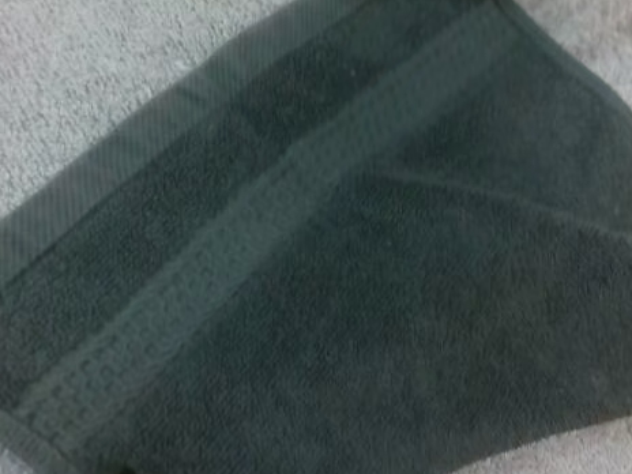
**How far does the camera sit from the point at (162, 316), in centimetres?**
28.0 cm.

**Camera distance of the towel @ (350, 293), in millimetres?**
307 mm.

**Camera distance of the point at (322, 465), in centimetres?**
28.0 cm.

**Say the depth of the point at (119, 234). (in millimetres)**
285 mm.

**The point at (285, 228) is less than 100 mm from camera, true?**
Nope.

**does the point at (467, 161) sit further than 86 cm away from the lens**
Nope.

